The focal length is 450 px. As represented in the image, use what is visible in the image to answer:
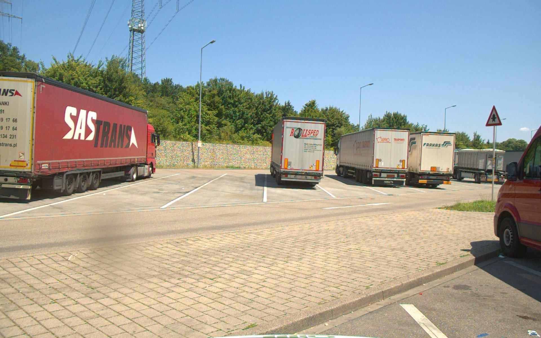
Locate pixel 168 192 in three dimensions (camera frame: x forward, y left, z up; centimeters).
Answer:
(2077, 485, -115)

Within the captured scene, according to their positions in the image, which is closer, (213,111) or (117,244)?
(117,244)

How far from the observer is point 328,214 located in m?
13.8

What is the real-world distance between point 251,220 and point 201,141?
36.4 meters

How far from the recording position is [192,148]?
4836cm

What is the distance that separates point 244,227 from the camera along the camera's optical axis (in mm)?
10715

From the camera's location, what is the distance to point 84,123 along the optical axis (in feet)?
60.7

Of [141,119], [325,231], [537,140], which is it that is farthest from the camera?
[141,119]

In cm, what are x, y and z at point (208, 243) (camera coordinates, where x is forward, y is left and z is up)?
(796, 115, -128)

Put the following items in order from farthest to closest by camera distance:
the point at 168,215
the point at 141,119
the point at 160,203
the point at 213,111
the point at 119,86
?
the point at 213,111, the point at 119,86, the point at 141,119, the point at 160,203, the point at 168,215

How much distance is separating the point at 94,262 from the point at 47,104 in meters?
10.9

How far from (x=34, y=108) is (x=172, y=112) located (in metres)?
38.4

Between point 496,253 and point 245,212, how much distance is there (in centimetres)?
788

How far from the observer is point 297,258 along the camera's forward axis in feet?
22.8

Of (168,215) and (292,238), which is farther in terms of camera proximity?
(168,215)

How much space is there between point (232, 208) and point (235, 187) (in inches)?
387

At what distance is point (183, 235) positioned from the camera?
9.38 meters

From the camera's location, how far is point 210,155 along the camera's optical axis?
49.8 metres

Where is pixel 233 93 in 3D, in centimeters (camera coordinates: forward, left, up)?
(5806, 530, 892)

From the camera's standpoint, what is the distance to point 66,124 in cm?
1684

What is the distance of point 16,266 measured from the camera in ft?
19.2

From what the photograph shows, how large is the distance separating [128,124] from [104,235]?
1601 cm

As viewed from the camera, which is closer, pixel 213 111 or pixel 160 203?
pixel 160 203
